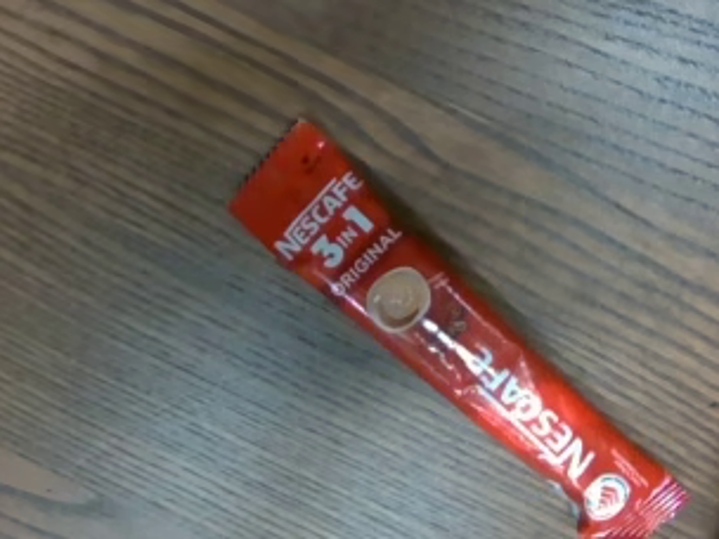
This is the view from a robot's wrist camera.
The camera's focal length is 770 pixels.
Tell me how far into the scene the surface at 613,443 sits, measured from the camera. Answer: It's roughly 0.220 m from the lens.
Estimate the camera's range to the surface at 545,438. Answer: The camera is 0.218 m from the surface at 545,438.
What's the depth to the surface at 566,407? Answer: I'd estimate 0.218 m.
Can you tell if the surface at 268,152 is closer to the camera than the surface at 396,537? Write 1 for yes and 0 for no. Answer: 1
What distance separates the surface at 405,247 from the camera? Answer: That's 0.208 m.
